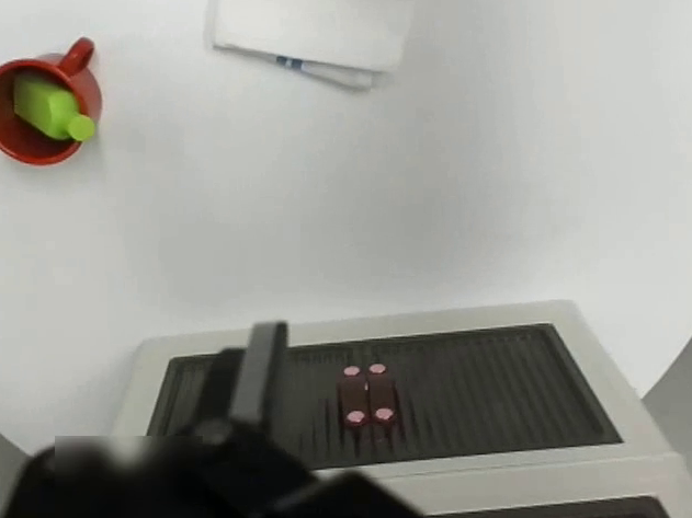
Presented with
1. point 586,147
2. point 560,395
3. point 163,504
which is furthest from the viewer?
point 586,147

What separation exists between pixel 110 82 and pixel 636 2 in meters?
0.479

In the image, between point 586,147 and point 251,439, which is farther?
point 586,147

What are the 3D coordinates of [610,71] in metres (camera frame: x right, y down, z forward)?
(0.243, -0.173, 0.740)

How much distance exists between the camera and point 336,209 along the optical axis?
2.560 feet

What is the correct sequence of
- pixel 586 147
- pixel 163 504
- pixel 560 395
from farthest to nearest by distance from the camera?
1. pixel 586 147
2. pixel 560 395
3. pixel 163 504

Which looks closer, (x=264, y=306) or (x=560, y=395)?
(x=560, y=395)

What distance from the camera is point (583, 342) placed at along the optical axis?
74.3 cm

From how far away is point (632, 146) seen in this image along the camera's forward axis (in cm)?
76.6

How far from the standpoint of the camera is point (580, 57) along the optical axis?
0.736 meters

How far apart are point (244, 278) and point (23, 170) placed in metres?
0.231

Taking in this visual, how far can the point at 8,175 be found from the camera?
0.767 meters

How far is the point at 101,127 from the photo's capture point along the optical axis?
0.750 metres

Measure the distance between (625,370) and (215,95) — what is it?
51.0cm

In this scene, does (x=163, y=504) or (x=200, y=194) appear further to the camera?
(x=200, y=194)

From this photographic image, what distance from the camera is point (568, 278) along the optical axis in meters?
0.813

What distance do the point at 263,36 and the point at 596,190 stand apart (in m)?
0.348

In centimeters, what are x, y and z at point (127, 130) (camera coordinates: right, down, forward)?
(-20.2, -11.9, 75.2)

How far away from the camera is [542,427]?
64.1 centimetres

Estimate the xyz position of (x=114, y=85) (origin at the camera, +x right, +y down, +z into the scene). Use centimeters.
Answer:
(-21.0, -15.8, 73.7)

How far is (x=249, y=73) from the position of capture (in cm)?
73.4

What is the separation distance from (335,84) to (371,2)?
7.9 centimetres

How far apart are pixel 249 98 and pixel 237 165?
65mm
